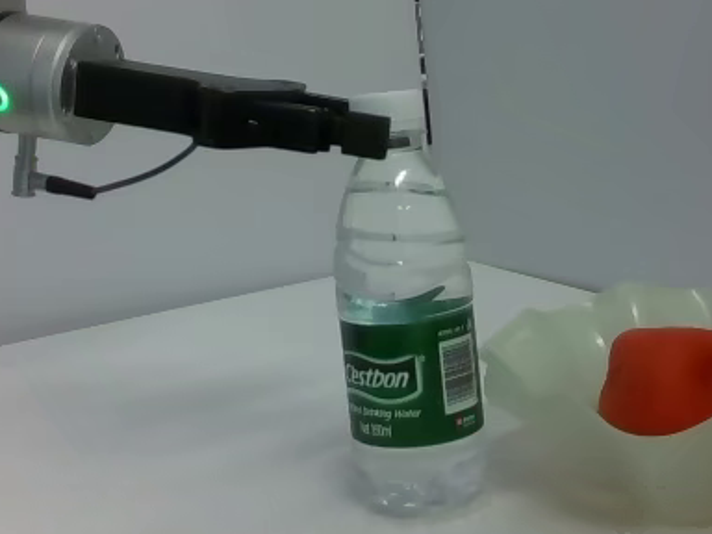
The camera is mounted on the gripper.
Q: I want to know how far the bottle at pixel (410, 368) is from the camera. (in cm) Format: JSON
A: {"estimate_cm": 47.8}
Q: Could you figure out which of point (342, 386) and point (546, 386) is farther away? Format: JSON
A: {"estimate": "point (342, 386)"}
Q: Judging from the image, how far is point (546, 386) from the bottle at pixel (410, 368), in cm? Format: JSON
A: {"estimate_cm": 10.3}
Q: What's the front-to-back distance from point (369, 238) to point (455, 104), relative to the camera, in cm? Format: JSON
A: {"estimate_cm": 48.2}
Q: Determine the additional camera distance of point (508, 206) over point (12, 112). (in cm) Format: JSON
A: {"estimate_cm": 42.5}
